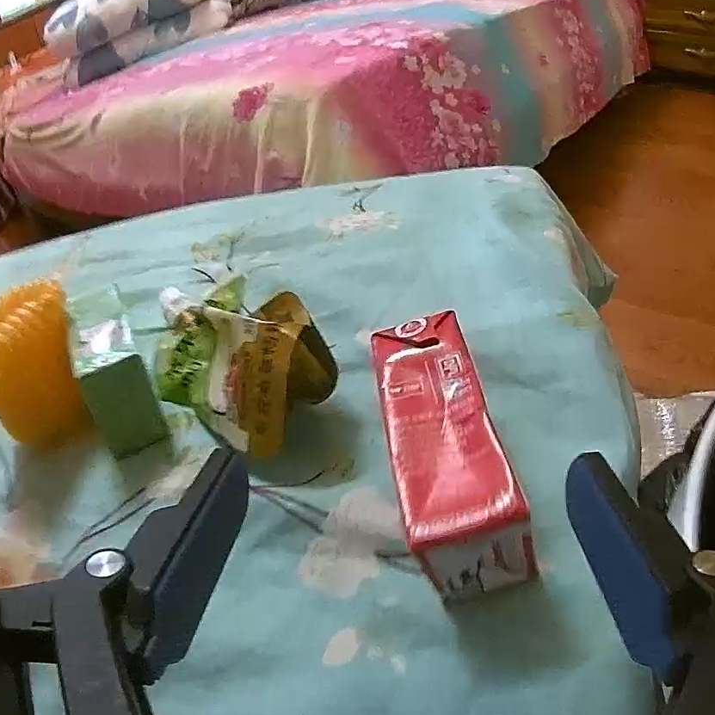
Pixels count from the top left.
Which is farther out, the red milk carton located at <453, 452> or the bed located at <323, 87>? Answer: bed
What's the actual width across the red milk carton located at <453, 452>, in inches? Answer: 1.2
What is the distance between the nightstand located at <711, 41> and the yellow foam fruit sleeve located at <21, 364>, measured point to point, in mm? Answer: 2228
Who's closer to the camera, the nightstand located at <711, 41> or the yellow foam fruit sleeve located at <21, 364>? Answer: yellow foam fruit sleeve
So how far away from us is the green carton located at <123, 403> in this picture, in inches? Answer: 8.2
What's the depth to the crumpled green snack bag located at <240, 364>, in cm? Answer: 19.7
